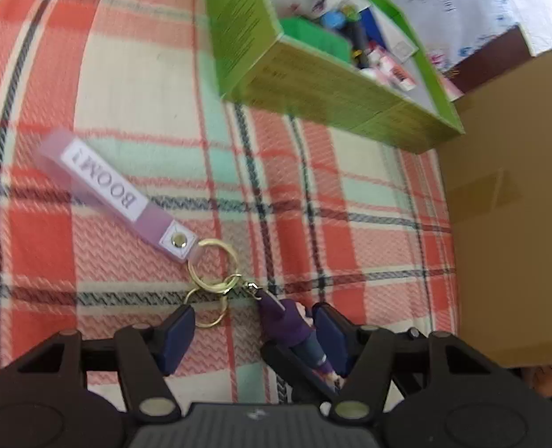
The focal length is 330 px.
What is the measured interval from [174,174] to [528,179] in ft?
1.193

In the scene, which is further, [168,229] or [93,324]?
[168,229]

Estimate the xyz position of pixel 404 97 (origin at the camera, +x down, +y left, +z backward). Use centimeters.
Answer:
(-10.2, -10.4, -24.0)

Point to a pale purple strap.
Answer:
(108, 184)

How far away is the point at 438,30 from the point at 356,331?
0.643 m

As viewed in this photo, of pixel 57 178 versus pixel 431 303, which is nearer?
pixel 57 178

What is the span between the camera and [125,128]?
0.539 ft

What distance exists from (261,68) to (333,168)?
0.106 meters

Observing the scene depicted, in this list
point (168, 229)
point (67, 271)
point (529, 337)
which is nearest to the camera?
point (67, 271)

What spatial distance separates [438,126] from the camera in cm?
30.0

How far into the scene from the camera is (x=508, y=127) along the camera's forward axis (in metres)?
0.324

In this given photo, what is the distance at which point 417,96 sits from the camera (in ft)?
1.215

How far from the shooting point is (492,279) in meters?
0.311

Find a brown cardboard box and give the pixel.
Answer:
(528, 215)

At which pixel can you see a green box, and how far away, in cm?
[254,60], 17.9 cm

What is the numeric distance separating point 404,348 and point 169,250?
0.115 meters

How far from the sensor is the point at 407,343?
0.090 metres

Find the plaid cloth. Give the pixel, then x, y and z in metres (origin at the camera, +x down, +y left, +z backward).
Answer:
(20,82), at (-0.082, 0.140, -0.131)

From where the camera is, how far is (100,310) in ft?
0.430

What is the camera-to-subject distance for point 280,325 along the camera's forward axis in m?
0.169

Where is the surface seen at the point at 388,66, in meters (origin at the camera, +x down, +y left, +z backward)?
(-0.169, -0.122, -0.314)
